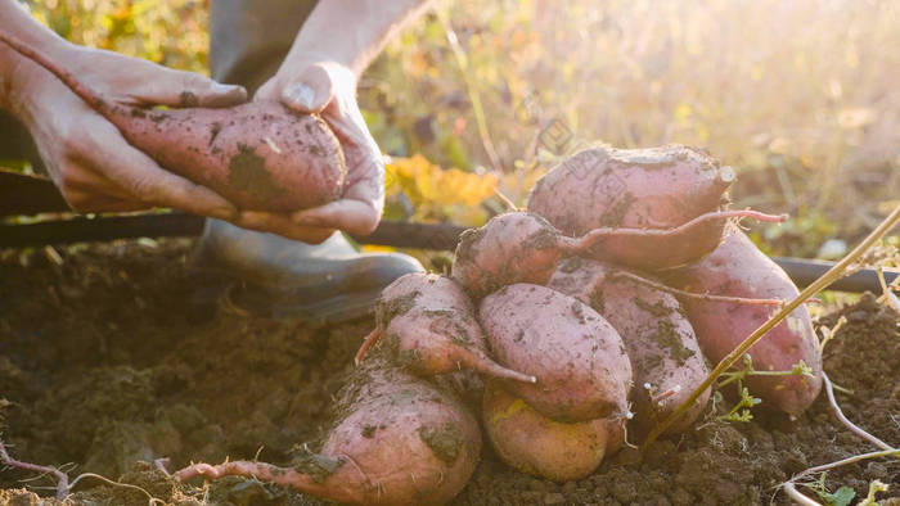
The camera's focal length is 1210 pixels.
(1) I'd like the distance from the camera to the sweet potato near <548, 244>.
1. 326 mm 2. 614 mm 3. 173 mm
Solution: 2
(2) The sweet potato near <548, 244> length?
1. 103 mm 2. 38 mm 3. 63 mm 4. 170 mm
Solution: 4
